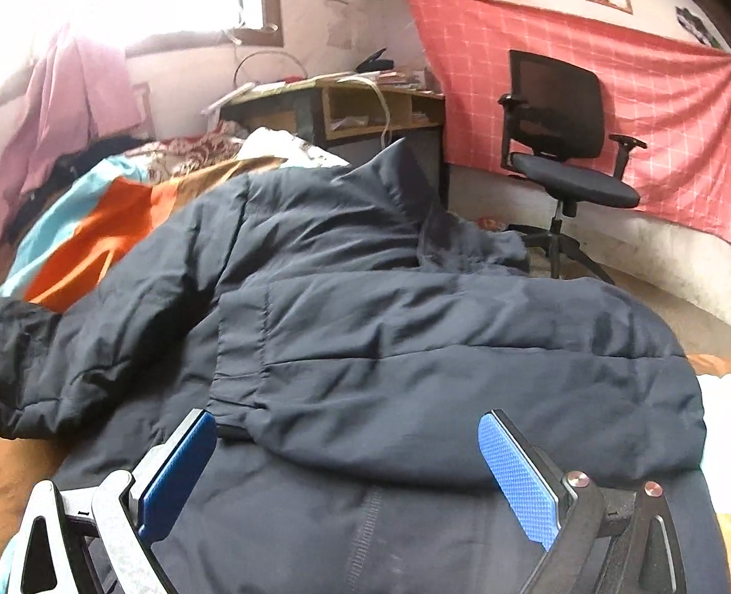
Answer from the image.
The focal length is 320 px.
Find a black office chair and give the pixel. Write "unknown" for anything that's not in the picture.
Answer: <568, 135>
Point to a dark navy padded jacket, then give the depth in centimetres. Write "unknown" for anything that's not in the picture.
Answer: <404, 325>, 19.4cm
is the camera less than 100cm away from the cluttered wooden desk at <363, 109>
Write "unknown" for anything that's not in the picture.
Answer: Yes
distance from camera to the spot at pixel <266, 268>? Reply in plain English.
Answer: Maybe 26.2cm.
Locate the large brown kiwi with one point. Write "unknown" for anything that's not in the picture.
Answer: unknown
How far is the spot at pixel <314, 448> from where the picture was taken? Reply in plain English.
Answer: 14.5cm.
